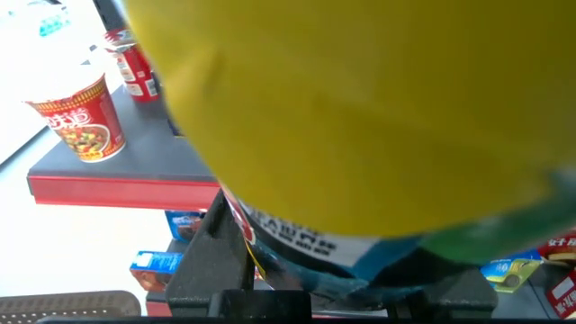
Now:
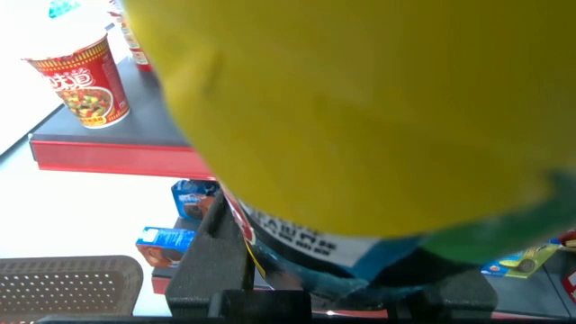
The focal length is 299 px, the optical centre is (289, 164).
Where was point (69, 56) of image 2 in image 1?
[69, 98]
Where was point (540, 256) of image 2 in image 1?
[524, 271]
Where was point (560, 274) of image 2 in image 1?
[544, 287]
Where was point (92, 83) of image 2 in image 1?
[90, 121]
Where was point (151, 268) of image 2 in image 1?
[145, 292]
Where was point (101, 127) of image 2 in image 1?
[98, 161]
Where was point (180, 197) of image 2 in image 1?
[174, 219]
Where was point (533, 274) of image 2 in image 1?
[518, 288]
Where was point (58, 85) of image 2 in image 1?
[57, 124]
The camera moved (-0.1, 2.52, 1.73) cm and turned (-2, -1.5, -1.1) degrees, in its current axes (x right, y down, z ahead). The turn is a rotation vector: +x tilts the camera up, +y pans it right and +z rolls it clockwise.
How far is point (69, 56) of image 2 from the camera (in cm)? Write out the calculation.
In image 1: (69, 98)
Lens distortion: small
Without the rotation = (69, 98) rotated by (2, 1.5, 1.1) degrees = (80, 84)
Parallax in y = 84 - 56 = 28 px
Pixels from centre = 84 - 164 = -80 px
Depth = (focal length * move down - pixels from centre * move ahead) / parallax = (299 * 2.52 - (-80) * 1.73) / 28 = (753.48 - (-138.4)) / 28 = 891.88 / 28 = 31.9 cm
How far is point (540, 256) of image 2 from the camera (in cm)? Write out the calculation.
In image 1: (524, 271)
Lens distortion: small
Without the rotation = (524, 271) rotated by (2, 1.5, 1.1) degrees = (532, 266)
Parallax in y = 266 - 256 = 10 px
Pixels from centre = 266 - 164 = 102 px
Depth = (focal length * move down - pixels from centre * move ahead) / parallax = (299 * 2.52 - 102 * 1.73) / 10 = (753.48 - 176.46) / 10 = 577.02 / 10 = 57.7 cm
